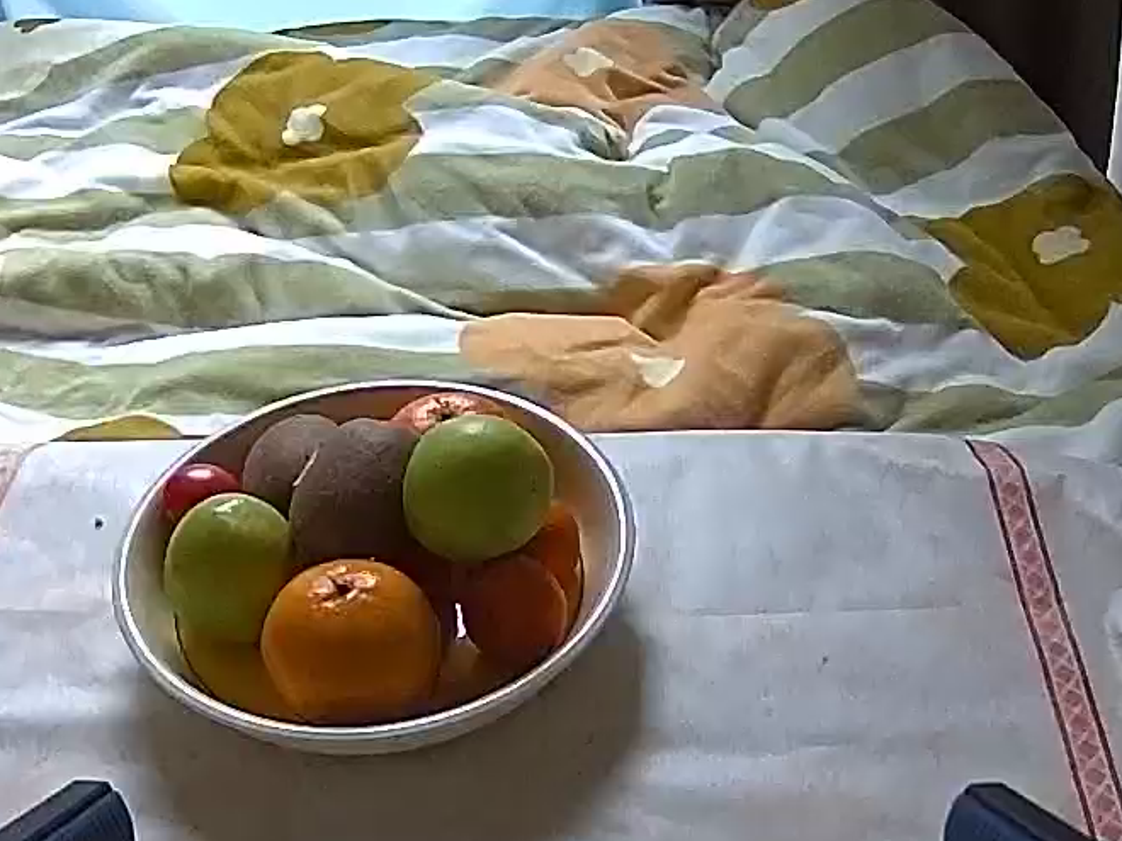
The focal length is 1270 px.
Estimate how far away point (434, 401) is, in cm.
52.7
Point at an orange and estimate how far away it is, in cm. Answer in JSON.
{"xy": [352, 637], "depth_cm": 42.4}
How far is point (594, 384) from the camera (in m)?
0.896
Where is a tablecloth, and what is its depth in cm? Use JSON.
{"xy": [781, 809], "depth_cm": 42.1}
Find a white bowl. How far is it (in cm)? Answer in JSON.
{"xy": [614, 519], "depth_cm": 49.1}
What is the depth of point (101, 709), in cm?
46.9
